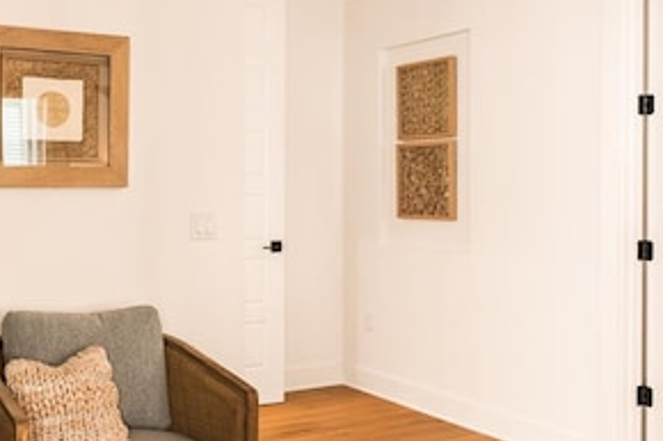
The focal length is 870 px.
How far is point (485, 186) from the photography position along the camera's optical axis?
4.69 m

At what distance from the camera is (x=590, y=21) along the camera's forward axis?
409cm

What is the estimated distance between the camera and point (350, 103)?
5.53 meters

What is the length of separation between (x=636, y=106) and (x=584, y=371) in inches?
47.3

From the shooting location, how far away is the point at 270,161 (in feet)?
16.9

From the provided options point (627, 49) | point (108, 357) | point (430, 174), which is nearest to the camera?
point (108, 357)

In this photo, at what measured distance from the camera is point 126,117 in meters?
3.35

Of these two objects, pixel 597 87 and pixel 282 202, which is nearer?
pixel 597 87

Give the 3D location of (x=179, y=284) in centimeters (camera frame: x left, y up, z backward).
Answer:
(63, -27, -355)

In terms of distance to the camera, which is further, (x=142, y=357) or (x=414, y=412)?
(x=414, y=412)

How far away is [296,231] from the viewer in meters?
5.39

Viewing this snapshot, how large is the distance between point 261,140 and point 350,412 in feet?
5.37

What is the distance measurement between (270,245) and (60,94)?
2.17 metres

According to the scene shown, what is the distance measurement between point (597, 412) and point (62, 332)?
8.04 ft

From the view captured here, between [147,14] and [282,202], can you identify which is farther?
[282,202]

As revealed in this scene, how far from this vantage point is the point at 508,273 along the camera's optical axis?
15.0 ft

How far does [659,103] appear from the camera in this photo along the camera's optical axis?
3992 millimetres

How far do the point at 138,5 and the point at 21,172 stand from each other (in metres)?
0.84

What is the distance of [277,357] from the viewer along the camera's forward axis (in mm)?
5201

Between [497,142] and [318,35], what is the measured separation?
1439 mm

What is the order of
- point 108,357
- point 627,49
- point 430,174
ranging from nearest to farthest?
point 108,357, point 627,49, point 430,174

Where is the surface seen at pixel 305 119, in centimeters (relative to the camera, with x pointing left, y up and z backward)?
(17, 63, -543)

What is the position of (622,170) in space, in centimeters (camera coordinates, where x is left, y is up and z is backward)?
(-124, 22, -402)
